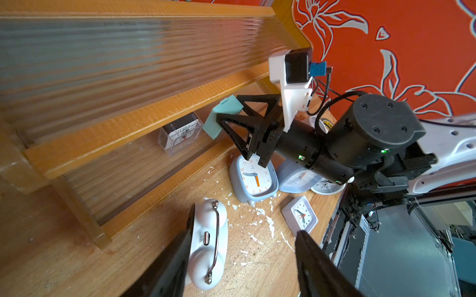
The alignment correction needed for the twin-bell clock located at (208, 244) in the gripper's frame is 3.6 cm left and 9.3 cm down.
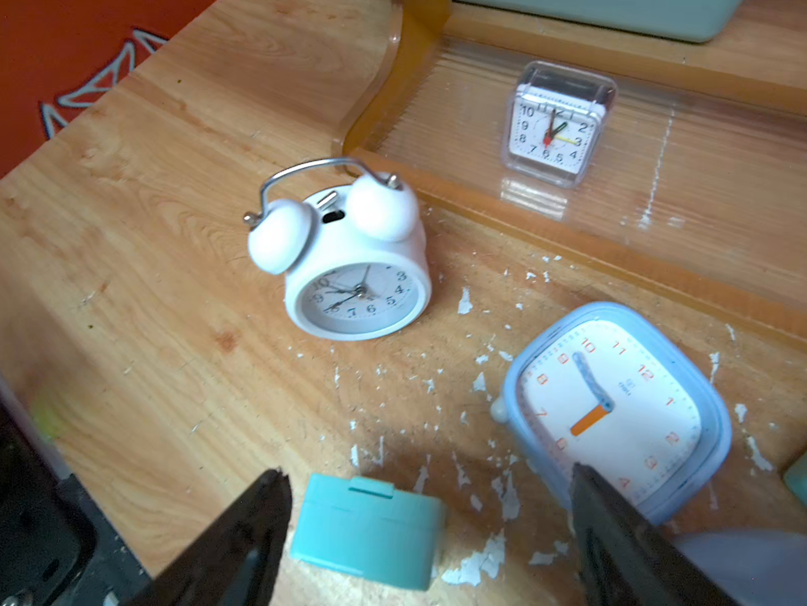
The alignment correction needed for the teal clock located at (367, 528) in the gripper's frame is 2.6 cm left and 5.8 cm down.
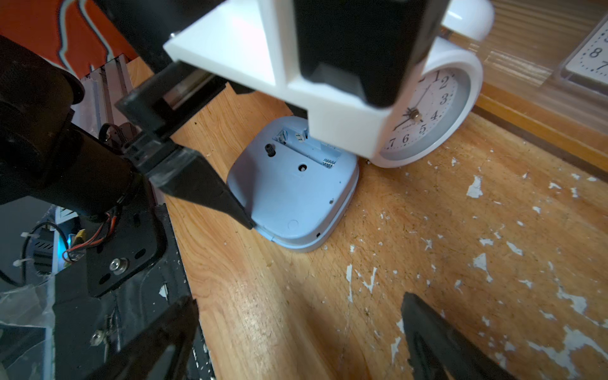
The alignment correction needed for the face-down blue clock in the gripper's frame is 0.2 cm left and 1.8 cm up.
